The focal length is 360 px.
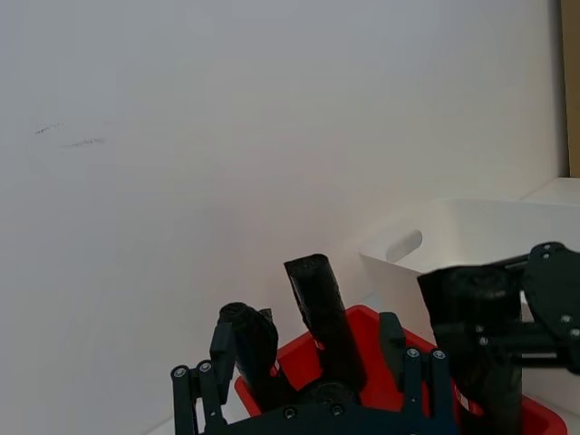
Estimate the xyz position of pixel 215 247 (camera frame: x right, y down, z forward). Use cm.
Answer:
(-9.6, 4.5, 45.1)

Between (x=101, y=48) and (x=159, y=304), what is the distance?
0.954 feet

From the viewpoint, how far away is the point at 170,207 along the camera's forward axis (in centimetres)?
42.1

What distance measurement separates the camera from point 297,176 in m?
0.49

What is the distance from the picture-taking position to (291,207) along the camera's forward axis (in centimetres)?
49.2

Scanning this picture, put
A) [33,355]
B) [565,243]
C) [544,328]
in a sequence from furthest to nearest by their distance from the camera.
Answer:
[565,243]
[33,355]
[544,328]

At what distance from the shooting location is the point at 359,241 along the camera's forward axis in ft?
1.81

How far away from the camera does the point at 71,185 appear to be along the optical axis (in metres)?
0.37

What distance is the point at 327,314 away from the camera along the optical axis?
0.37 metres

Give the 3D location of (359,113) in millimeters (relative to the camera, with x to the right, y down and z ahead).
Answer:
(100, -145, 525)

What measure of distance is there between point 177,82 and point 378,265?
325mm

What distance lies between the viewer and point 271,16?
1.474 feet

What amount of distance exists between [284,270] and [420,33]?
1.395ft

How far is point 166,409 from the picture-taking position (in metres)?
0.45

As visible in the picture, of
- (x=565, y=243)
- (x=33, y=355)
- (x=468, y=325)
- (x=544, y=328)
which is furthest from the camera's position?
(x=565, y=243)

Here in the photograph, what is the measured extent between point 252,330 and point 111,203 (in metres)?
0.21

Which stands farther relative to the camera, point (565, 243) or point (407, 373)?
point (565, 243)

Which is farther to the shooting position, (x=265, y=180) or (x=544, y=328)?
(x=265, y=180)

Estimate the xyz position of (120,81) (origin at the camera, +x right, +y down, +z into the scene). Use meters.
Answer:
(-0.185, -0.142, 0.383)

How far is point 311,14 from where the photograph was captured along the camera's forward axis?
473mm

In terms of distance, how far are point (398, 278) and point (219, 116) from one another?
290mm

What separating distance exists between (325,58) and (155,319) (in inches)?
15.95
